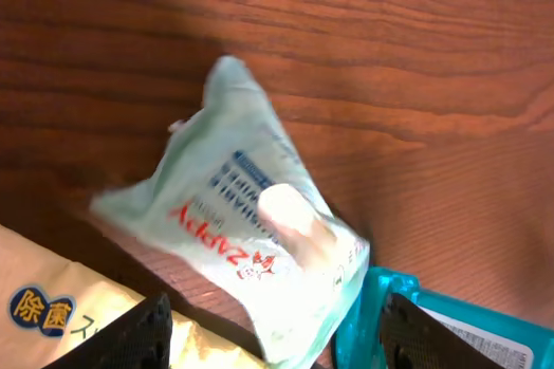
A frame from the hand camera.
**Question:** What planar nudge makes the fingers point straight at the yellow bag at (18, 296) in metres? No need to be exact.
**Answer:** left by 0.07; up by 0.00

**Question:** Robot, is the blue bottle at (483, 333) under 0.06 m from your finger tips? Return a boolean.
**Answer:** false

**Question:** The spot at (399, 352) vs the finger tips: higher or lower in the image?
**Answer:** lower

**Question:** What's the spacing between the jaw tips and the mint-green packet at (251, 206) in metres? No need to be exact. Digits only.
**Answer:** 0.05

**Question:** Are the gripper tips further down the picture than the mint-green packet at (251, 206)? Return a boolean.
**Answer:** true

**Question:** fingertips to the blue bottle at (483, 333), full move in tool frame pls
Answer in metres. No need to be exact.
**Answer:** right by 0.09; down by 0.04; forward by 0.03

